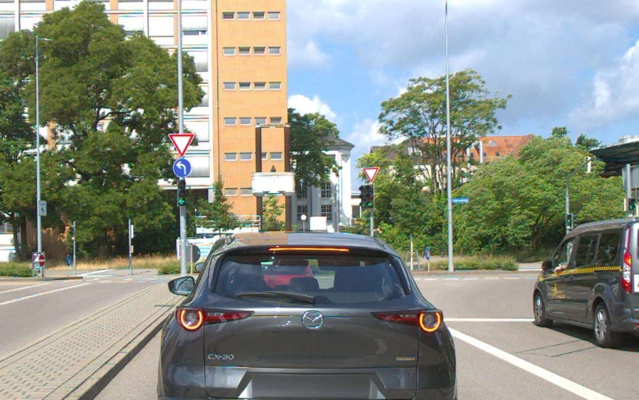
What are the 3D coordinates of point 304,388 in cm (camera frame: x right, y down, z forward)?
(-9, 100, 486)

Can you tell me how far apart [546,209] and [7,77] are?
4041 centimetres

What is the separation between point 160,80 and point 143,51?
256 centimetres

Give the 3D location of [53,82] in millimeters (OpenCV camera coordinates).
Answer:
(-20045, -8430, 64895)

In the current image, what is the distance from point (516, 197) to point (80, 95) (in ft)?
105

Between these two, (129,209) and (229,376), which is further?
(129,209)

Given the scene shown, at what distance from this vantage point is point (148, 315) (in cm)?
1559

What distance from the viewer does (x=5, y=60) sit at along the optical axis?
6921cm

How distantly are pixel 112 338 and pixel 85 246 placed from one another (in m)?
66.6

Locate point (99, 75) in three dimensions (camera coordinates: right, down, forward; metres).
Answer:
(-16.72, -9.00, 65.63)

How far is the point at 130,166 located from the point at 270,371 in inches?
2874

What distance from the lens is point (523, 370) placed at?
411 inches

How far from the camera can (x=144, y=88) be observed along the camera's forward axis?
66.1m

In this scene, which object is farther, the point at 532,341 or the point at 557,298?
the point at 557,298

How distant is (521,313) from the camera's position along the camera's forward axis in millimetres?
18324

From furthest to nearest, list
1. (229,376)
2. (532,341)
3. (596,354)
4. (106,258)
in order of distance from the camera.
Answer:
1. (106,258)
2. (532,341)
3. (596,354)
4. (229,376)

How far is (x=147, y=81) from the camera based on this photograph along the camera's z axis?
2609 inches

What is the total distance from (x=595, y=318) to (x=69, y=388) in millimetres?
8388

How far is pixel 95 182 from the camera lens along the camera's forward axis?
2599 inches

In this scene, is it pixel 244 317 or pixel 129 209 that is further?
pixel 129 209

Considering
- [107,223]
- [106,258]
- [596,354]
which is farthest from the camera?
[106,258]

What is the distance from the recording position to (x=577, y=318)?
47.4 feet

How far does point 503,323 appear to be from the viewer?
53.3 feet
